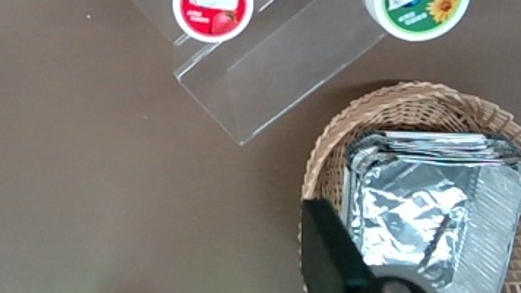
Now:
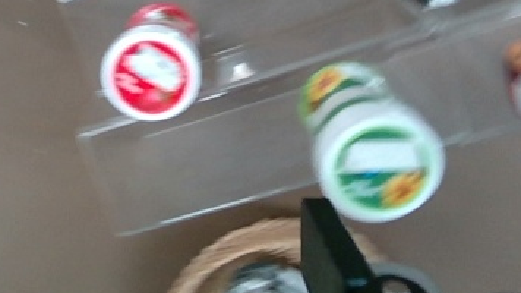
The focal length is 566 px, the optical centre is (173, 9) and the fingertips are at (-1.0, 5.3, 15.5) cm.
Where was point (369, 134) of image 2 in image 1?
out of view
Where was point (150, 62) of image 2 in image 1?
out of view
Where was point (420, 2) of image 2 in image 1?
out of view
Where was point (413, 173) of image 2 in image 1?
out of view
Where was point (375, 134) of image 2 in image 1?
out of view
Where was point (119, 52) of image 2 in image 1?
out of view
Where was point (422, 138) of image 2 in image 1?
out of view
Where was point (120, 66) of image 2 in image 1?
[187, 5]
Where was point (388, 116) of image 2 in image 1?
out of view
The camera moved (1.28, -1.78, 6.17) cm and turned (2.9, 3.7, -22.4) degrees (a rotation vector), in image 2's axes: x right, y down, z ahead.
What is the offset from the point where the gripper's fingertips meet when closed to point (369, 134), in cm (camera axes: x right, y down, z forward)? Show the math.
Match in image 1: out of view, so can't triangulate
Depth by eye: about 26.3 cm
Right of the camera = (x - centre x) * depth / focal length = (369 - 173) * 26.3 / 566 = 9.1 cm
Down from the camera = (y - centre y) * depth / focal length = (134 - 9) * 26.3 / 566 = 5.8 cm
Offset = (right, down, depth) - fingertips = (9.1, 5.8, 26.3) - (-1.0, 5.3, 15.5) = (10.1, 0.5, 10.8) cm
If I closed now, would that point be between the fingertips? no
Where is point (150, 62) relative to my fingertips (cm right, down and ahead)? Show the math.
Match in image 1: out of view, so can't triangulate
Depth by eye: about 32.3 cm
Right of the camera = (x - centre x) * depth / focal length = (150 - 173) * 32.3 / 566 = -1.3 cm
Down from the camera = (y - centre y) * depth / focal length = (62 - 9) * 32.3 / 566 = 3.0 cm
Offset = (right, down, depth) - fingertips = (-1.3, 3.0, 32.3) - (-1.0, 5.3, 15.5) = (-0.3, -2.3, 16.8) cm
If I closed now, would that point be between the fingertips? no
